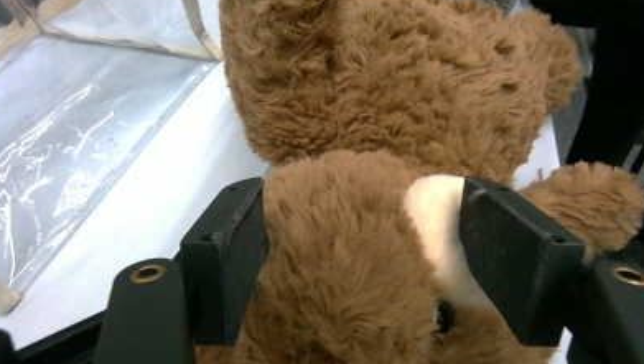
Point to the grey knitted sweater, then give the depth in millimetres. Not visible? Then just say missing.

missing

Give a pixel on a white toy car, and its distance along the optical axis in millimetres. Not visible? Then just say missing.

missing

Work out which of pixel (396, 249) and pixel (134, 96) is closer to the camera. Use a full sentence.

Of pixel (396, 249) and pixel (134, 96), the lower depth value goes to pixel (396, 249).

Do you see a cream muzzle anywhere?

yes

